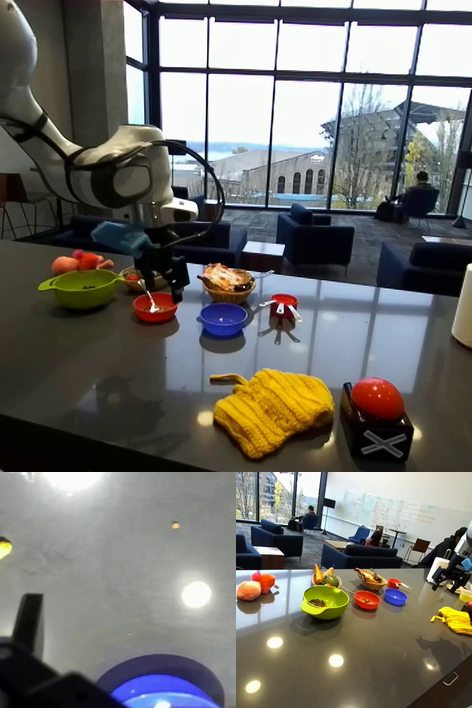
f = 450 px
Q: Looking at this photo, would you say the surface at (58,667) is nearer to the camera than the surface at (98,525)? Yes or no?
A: No
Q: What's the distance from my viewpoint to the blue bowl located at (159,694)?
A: That's 41.4 cm.
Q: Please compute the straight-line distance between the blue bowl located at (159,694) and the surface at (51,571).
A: 15.0 cm or so.
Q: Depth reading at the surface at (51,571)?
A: The depth is 37.9 cm.
